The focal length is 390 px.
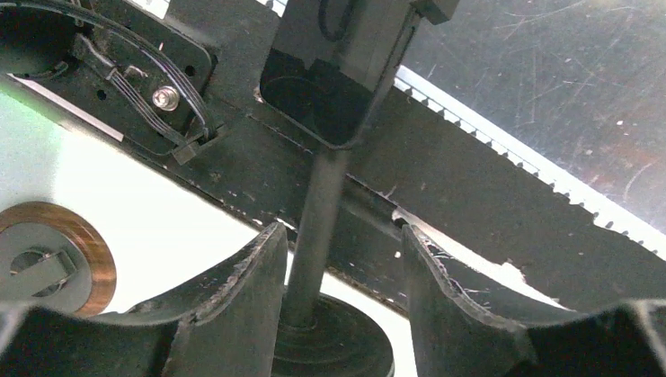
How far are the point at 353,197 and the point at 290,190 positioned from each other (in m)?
0.04

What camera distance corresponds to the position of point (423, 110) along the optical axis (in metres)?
0.22

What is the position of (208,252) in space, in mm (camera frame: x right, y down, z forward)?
(-84, 43, 263)

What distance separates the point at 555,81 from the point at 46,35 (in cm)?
26.5

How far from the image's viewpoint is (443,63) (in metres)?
0.21

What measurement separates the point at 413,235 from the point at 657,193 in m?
0.18

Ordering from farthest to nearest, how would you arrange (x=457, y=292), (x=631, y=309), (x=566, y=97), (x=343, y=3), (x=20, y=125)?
(x=20, y=125), (x=566, y=97), (x=343, y=3), (x=457, y=292), (x=631, y=309)

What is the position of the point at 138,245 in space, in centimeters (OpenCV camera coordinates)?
(-13.2, 3.9, 26.8)

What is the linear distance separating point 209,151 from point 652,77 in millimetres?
252

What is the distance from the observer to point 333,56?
0.17 meters

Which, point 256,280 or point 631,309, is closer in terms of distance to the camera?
point 631,309

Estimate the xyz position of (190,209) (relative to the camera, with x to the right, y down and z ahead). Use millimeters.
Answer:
(-93, 13, 255)

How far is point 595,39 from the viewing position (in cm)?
19.5

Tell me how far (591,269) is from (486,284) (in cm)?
19.1

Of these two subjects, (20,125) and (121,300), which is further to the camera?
(121,300)

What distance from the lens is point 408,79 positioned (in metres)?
0.21

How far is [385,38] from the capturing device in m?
0.15

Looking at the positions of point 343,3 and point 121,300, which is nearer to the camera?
point 343,3

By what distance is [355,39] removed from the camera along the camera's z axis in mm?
160

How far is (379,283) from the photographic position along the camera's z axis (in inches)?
9.95

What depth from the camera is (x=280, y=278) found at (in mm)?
133

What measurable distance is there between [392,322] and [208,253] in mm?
133

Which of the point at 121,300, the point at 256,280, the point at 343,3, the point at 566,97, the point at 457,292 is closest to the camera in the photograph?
the point at 457,292
